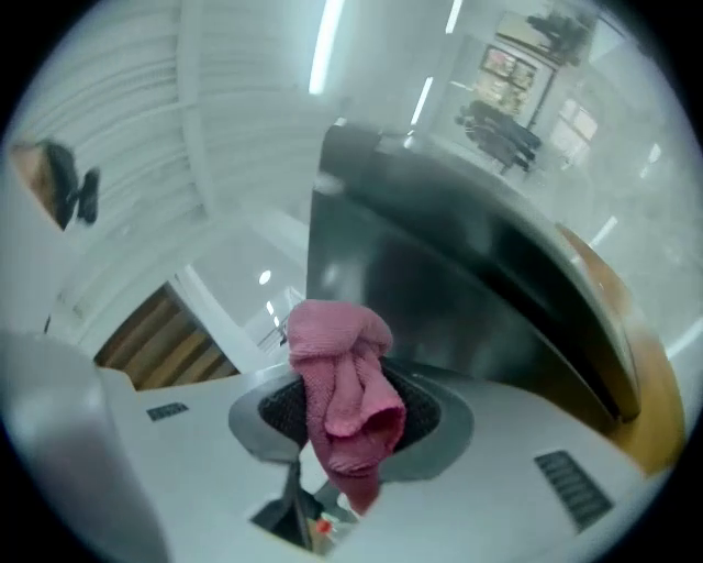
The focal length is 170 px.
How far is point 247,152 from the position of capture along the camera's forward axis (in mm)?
1277

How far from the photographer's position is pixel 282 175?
1.838 meters

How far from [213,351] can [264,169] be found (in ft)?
7.240

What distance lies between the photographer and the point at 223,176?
123.7 cm

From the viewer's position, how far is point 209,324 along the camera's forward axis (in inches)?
37.31

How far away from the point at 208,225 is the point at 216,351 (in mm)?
1426

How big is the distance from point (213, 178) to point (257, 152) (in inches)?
21.24

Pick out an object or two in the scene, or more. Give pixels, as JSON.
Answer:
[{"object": "bunched pink cloth", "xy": [335, 363]}]

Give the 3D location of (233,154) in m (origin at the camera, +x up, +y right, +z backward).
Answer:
(1.201, -1.121, -1.174)

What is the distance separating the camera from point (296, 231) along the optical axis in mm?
1326

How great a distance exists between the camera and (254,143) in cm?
126.5

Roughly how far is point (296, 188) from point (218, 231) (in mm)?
1048

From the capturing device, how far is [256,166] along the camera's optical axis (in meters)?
1.467

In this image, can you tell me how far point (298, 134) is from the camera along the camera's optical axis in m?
1.589

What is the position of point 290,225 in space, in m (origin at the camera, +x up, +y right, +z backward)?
(0.461, -0.514, -1.356)

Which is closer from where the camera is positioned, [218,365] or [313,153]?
[218,365]
